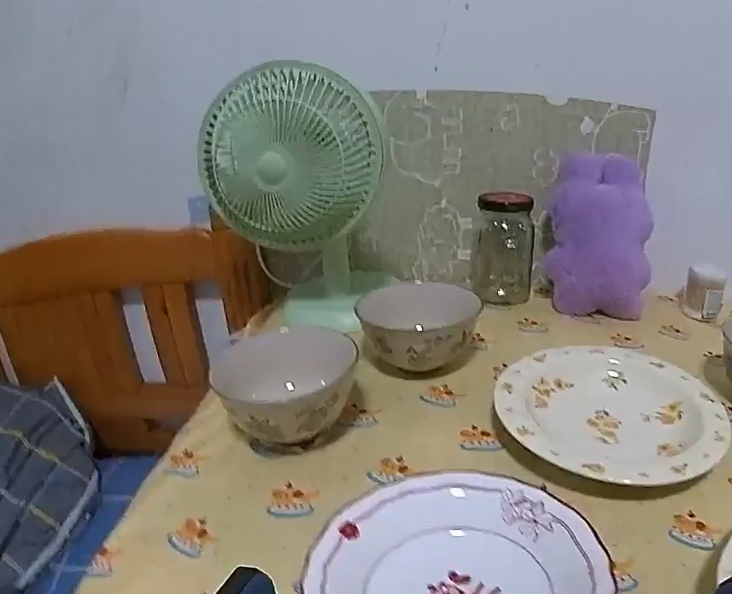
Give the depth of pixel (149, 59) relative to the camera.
~0.725 meters.
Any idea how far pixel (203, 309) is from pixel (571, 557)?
~0.728 meters.
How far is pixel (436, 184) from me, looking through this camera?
~0.726 meters.
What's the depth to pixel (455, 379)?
~0.508 meters.
